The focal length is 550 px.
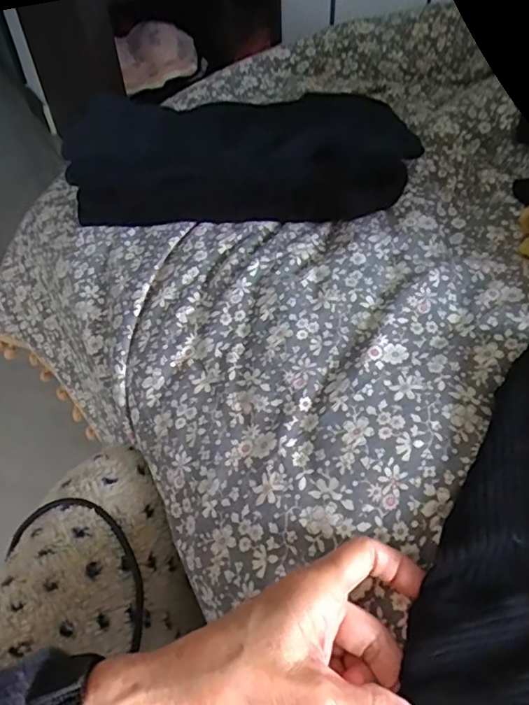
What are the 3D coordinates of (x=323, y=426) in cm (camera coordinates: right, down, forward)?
(3.7, 4.6, 33.7)

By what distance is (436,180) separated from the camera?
0.49 metres

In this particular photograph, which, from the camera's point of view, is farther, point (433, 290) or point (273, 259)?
point (273, 259)

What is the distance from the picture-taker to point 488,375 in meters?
0.35

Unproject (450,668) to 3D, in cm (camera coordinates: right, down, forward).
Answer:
(8.6, 14.6, 25.1)

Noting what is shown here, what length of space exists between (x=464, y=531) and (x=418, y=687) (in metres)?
0.07

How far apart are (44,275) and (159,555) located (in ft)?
1.02

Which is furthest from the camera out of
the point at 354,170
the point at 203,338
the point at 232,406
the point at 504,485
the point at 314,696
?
the point at 354,170

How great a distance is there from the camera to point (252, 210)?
1.575 feet

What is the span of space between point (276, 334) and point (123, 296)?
0.15 meters

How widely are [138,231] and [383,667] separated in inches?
15.39

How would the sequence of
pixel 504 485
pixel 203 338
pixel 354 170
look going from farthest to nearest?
pixel 354 170
pixel 203 338
pixel 504 485

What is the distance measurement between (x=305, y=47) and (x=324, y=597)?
2.010ft

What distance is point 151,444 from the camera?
1.297 feet

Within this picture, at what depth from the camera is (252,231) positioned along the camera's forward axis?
47.6 centimetres

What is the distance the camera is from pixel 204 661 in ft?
0.76

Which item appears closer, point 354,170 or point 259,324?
point 259,324

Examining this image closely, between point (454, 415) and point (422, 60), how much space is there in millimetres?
490

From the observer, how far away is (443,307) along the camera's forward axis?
387 mm

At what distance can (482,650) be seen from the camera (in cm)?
25.1

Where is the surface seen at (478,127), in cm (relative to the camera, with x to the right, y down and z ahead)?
(20.4, -21.4, 52.0)

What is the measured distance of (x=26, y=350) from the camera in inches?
26.23

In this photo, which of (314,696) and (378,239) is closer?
(314,696)
